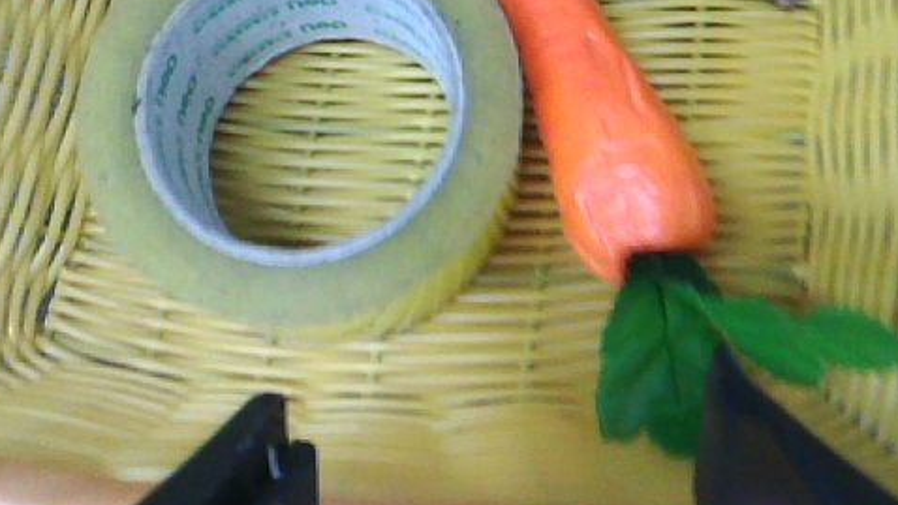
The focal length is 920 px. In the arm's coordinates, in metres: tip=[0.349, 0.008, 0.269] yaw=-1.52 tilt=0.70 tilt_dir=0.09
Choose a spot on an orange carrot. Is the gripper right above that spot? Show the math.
Orange carrot: at (632, 186)
Spot straight below the gripper: (519, 489)
Offset right in the image ≈ 0.030 m
Offset up in the image ≈ 0.073 m
Image right, in the arm's axes = (cos(yaw), sin(yaw)) = (cos(-1.52), sin(-1.52)) = (0.051, -0.999)
Image up, in the arm's axes = (-sin(yaw), cos(yaw)) = (0.999, 0.051)
Move = offset right * image right + offset up * image up = 0.030 * (0.051, -0.999) + 0.073 * (0.999, 0.051) = (0.074, -0.026) m
New position = tip + move = (0.349, 0.008) + (0.074, -0.026) = (0.423, -0.018) m
Distance to move = sqrt(0.074^2 + (-0.026)^2) = 0.078 m
Lined up (within 0.02 m)? 0.078 >= 0.02, so no
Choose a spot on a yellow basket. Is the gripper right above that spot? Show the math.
Yellow basket: at (870, 124)
Spot straight below the gripper: (519, 489)
Offset right in the image ≈ 0.097 m
Offset up in the image ≈ 0.094 m
Image right, in the arm's axes = (cos(yaw), sin(yaw)) = (cos(-1.52), sin(-1.52)) = (0.051, -0.999)
Image up, in the arm's axes = (-sin(yaw), cos(yaw)) = (0.999, 0.051)
Move = offset right * image right + offset up * image up = 0.097 * (0.051, -0.999) + 0.094 * (0.999, 0.051) = (0.099, -0.092) m
New position = tip + move = (0.349, 0.008) + (0.099, -0.092) = (0.448, -0.084) m
Distance to move = sqrt(0.099^2 + (-0.092)^2) = 0.135 m
Lined up (within 0.02 m)? 0.135 >= 0.02, so no
